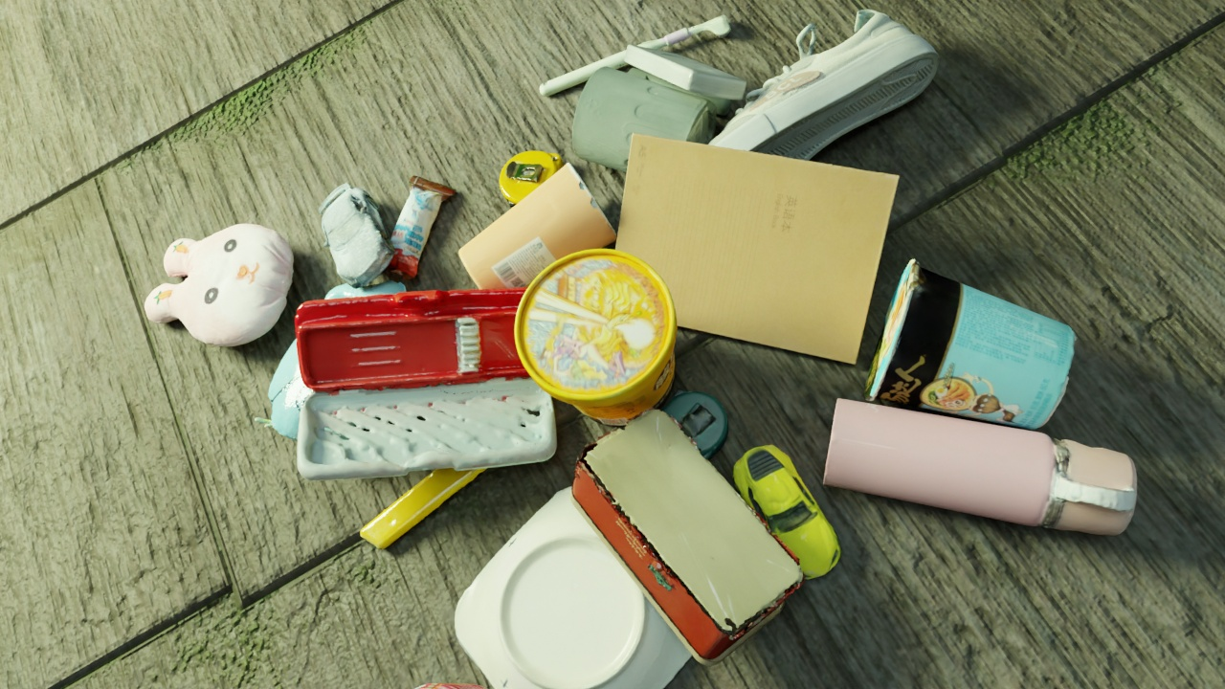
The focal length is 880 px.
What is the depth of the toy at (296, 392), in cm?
76.1
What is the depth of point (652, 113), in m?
0.737
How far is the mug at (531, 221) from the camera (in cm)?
75.6
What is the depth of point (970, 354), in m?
0.580
